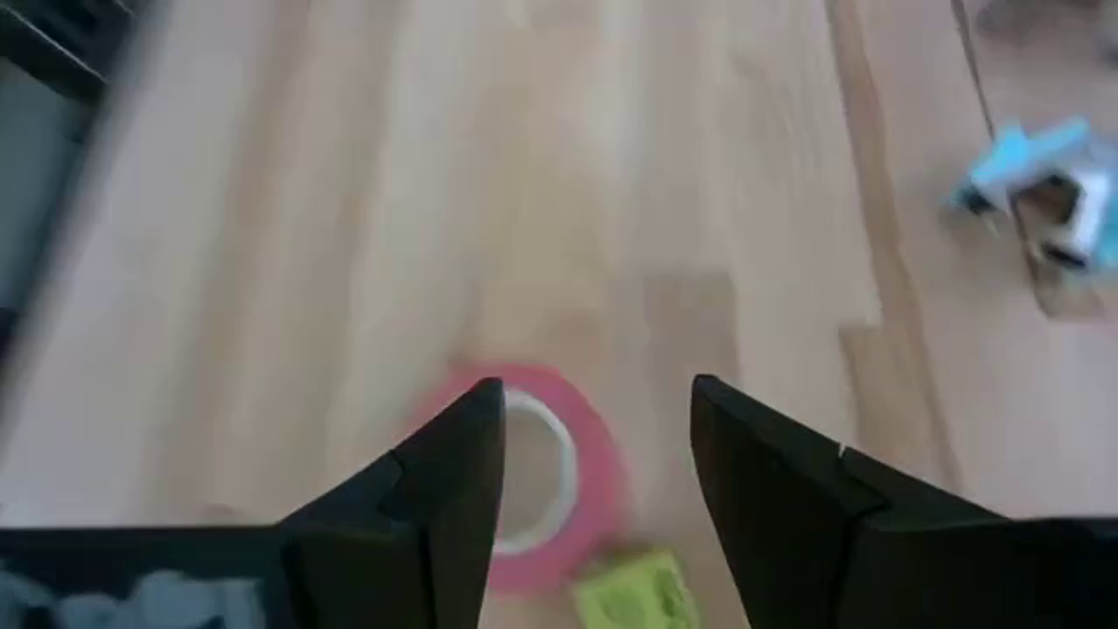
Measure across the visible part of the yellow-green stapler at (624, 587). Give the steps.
Physical size ≈ 3.0 cm
Edge pixels: (575, 587), (687, 587)
Size in the image = 687 − 575 = 112 px
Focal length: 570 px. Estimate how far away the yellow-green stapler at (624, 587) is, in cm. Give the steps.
Depth = focal length × physical size / size in the image = 570 × 3.0 / 112 = 15.3 cm
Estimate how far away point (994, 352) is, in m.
0.160
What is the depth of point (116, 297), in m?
0.218
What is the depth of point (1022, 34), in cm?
19.4
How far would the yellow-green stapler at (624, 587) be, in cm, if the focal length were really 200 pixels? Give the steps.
Depth = focal length × physical size / size in the image = 200 × 3.0 / 112 = 5.4 cm
